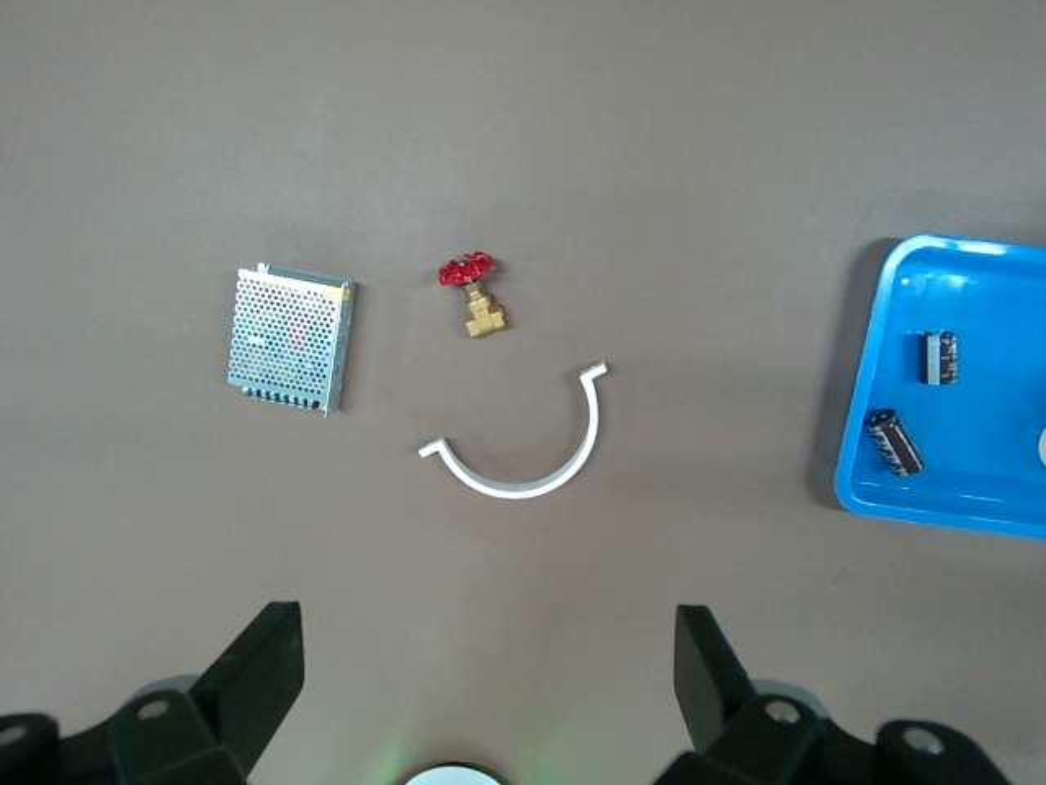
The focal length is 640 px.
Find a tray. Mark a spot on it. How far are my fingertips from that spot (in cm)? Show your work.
Where the fingertips would meet: at (488, 639), depth ≈ 16.4 cm
Tray: at (978, 290), depth ≈ 58.7 cm
Ahead = object depth − fingertip depth = 58.7 − 16.4 = 42.3 cm
Right of the fingertips ≈ 43.1 cm
Down from the fingertips ≈ -16.4 cm
Straight-line distance = √(ahead² + right² + down²) = √(42.3² + 43.1² + (-16.4)²) = 62.6 cm
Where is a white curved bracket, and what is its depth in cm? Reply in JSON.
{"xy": [543, 486], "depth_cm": 61.9}
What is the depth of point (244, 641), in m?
0.128
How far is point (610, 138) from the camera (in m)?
0.578
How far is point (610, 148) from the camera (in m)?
0.580
